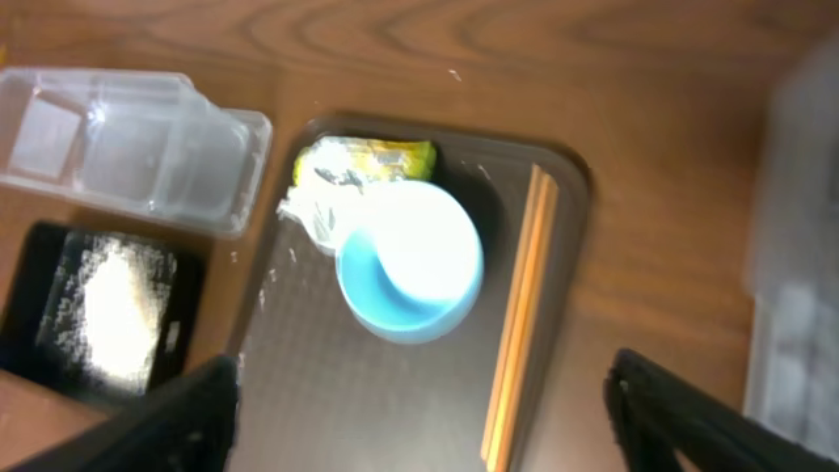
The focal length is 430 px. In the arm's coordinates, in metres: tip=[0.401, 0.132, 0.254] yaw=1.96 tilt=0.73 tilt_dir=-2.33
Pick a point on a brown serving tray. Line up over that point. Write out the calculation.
Brown serving tray: pixel (362, 404)
Going straight down, the gripper lands at: (532, 350)
Offset right in the picture ≈ -0.150 m
Offset up in the picture ≈ -0.049 m
Picture right, in the arm's axes = (cos(yaw), sin(yaw)) = (cos(1.96), sin(1.96)) = (-0.379, 0.925)
Picture up, in the arm's axes = (-sin(yaw), cos(yaw)) = (-0.925, -0.379)
Move = offset right * picture right + offset up * picture up = -0.150 * (-0.379, 0.925) + (-0.049) * (-0.925, -0.379) = (0.102, -0.120) m
Target = tip + move = (0.401, 0.132) + (0.102, -0.120) = (0.503, 0.012) m
Distance to move = sqrt(0.102^2 + (-0.120)^2) = 0.157 m
Lined up to begin with (within 0.02 m)? 0.157 >= 0.02, so no
